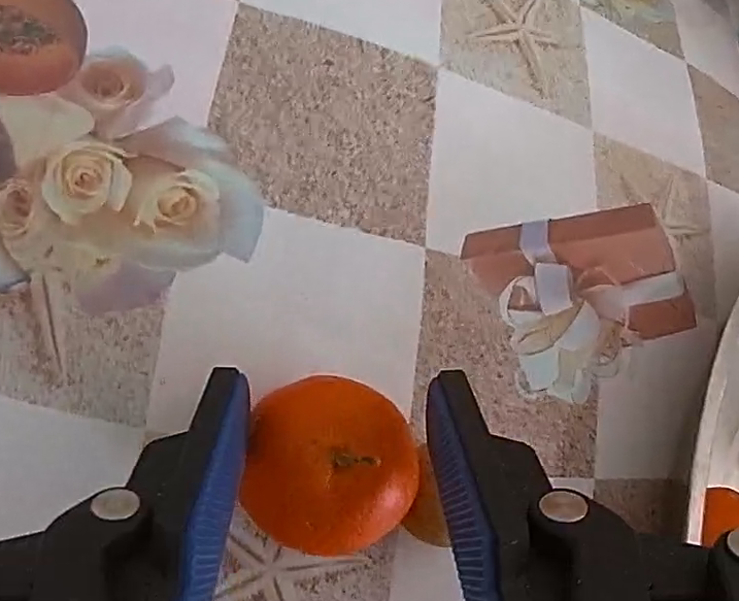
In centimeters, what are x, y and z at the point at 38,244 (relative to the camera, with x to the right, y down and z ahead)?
(-7.8, -1.1, 13.4)

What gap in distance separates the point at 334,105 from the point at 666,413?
151 mm

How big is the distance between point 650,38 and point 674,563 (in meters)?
0.245

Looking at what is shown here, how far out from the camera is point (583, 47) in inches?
8.83

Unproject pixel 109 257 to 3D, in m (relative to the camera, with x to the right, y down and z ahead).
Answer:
(-0.061, -0.009, 0.141)

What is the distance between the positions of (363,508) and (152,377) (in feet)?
0.187

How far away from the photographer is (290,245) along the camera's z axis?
6.30 inches

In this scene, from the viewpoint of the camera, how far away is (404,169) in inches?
7.05

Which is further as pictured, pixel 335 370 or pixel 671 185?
pixel 671 185

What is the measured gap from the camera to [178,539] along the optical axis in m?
0.072

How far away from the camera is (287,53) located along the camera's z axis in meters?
0.171

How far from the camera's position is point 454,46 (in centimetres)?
19.6

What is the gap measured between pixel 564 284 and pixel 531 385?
35 millimetres

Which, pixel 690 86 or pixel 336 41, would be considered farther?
pixel 690 86

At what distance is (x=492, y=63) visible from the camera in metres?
0.202

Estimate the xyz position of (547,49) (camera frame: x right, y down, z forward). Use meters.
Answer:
(0.067, -0.091, 0.215)

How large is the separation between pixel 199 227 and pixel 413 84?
82 mm

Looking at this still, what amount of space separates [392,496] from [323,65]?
0.393ft

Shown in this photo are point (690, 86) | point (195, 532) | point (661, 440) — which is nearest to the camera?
point (195, 532)

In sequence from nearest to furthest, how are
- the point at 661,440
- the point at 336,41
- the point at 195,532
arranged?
the point at 195,532
the point at 336,41
the point at 661,440

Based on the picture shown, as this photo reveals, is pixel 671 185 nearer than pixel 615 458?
No

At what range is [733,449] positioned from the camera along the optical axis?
21.3 cm

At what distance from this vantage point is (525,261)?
189mm
